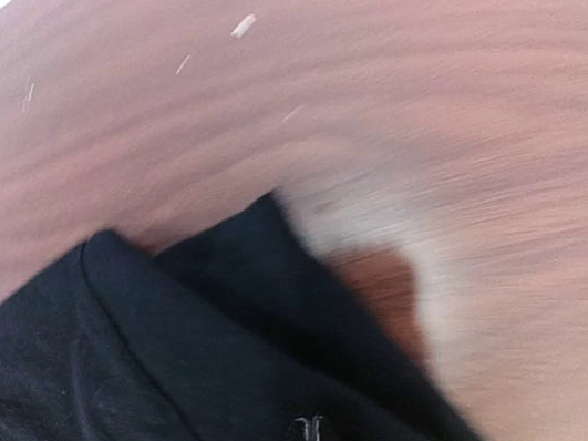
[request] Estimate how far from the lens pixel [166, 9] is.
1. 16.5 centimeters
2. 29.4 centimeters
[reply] 1
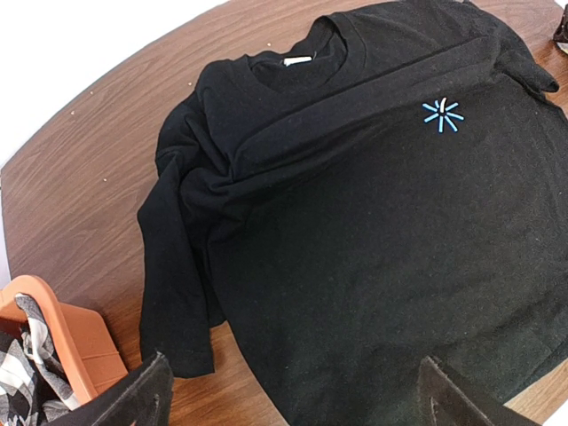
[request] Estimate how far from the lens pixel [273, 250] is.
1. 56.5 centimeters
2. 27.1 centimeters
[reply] 2
